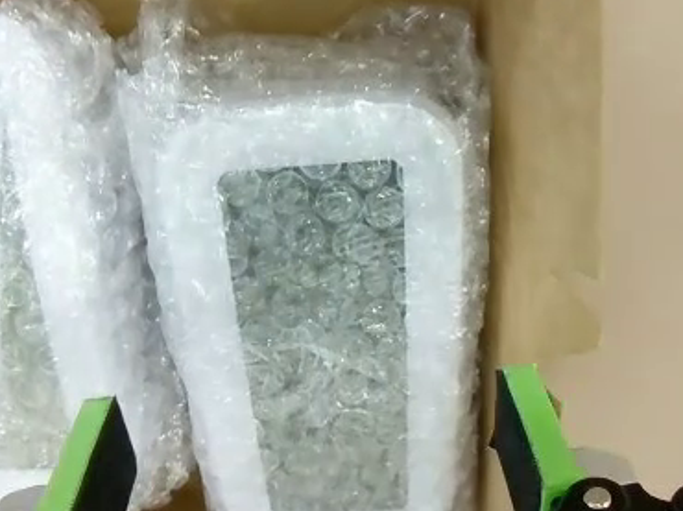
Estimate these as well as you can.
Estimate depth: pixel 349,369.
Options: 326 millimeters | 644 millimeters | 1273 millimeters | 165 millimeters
165 millimeters
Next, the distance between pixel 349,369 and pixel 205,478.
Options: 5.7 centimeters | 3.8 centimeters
5.7 centimeters
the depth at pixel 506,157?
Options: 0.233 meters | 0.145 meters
0.145 meters
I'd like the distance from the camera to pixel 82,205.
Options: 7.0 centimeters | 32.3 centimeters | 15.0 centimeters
15.0 centimeters
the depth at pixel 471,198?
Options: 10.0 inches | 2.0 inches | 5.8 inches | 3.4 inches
5.8 inches
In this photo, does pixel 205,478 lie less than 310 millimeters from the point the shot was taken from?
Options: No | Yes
Yes
